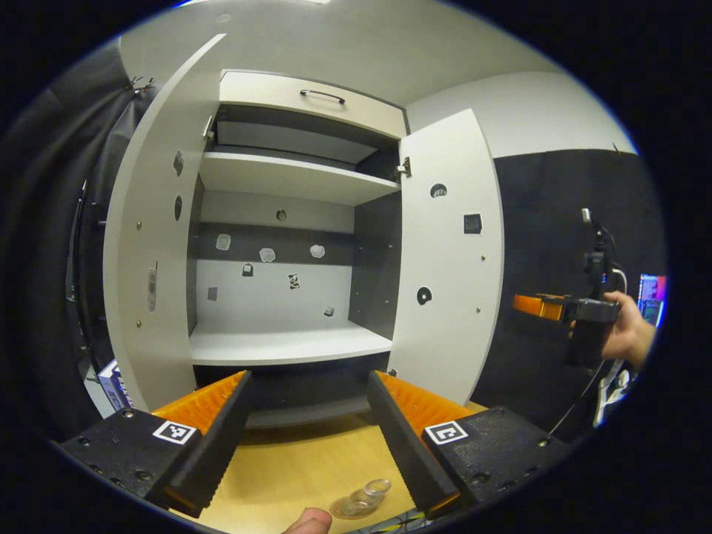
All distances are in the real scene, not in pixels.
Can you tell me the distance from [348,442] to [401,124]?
3.337 ft

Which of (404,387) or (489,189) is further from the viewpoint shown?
(489,189)

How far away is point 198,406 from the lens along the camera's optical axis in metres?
0.077

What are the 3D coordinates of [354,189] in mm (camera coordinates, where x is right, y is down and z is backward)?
(3, -237, -612)

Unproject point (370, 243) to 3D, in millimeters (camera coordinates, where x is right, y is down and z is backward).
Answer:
(44, -79, -703)

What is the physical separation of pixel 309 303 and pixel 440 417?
67.9cm

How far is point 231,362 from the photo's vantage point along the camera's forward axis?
14.62 inches

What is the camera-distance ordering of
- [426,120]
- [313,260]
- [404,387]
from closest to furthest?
[404,387]
[313,260]
[426,120]

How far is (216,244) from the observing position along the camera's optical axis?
58.3 cm

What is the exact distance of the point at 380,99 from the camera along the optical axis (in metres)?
0.516

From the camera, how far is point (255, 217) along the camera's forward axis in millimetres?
639

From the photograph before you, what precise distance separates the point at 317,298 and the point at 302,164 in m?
0.468

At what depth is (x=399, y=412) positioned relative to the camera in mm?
93

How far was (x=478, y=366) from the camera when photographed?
1.121ft

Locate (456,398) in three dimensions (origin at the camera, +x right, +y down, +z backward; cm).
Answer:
(20.5, 27.6, -35.8)

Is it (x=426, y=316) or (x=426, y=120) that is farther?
(x=426, y=120)

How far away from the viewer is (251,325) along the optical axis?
614 mm

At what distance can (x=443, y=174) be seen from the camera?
44.0cm

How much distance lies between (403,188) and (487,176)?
23.9 cm

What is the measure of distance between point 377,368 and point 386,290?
253 millimetres

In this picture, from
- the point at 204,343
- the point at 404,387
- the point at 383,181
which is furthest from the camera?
the point at 383,181

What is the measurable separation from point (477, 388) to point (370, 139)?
133.9 cm
